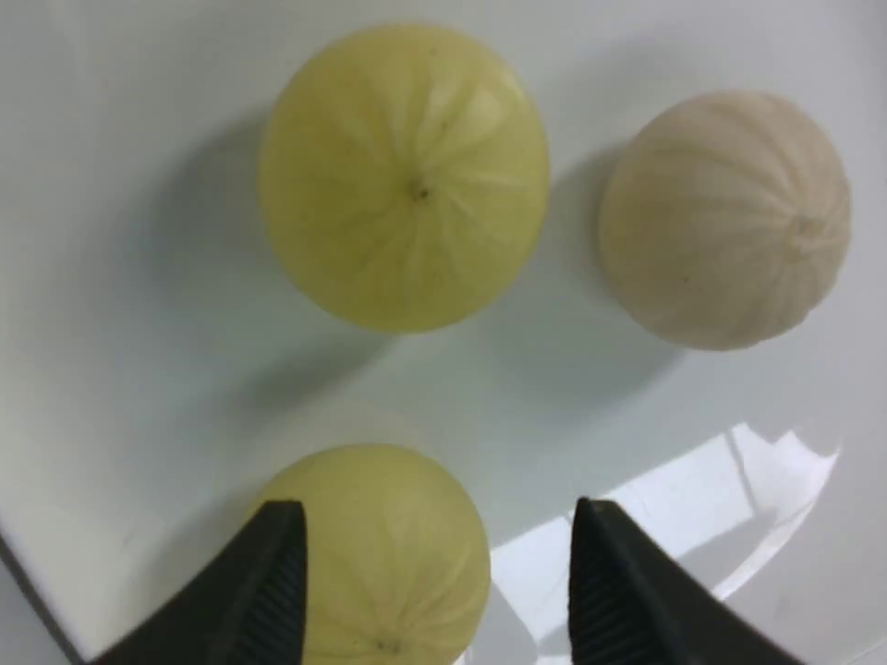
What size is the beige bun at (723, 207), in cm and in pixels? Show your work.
Actual size ≈ 5.1 cm
Edge pixels: (723, 91), (723, 350)
Size in the image = 350 - 91 = 259 px
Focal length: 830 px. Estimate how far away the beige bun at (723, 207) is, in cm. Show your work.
Distance = focal length × actual size / size in the image = 830 × 5.1 / 259 = 16.3 cm
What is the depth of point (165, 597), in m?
0.180
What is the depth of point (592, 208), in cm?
18.7
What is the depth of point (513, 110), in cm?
14.7
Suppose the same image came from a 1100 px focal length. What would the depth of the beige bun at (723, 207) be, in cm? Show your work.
Distance = focal length × actual size / size in the image = 1100 × 5.1 / 259 = 21.7 cm
